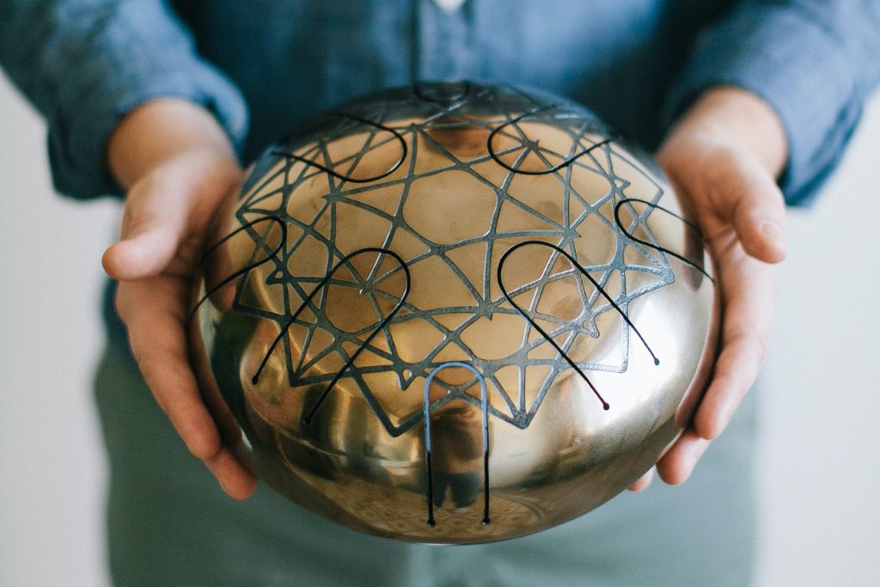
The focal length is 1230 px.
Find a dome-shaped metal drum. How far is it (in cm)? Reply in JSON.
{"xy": [452, 315], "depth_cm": 49.4}
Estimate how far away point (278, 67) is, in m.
0.72
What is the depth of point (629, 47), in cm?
71.9
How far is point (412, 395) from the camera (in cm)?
49.4
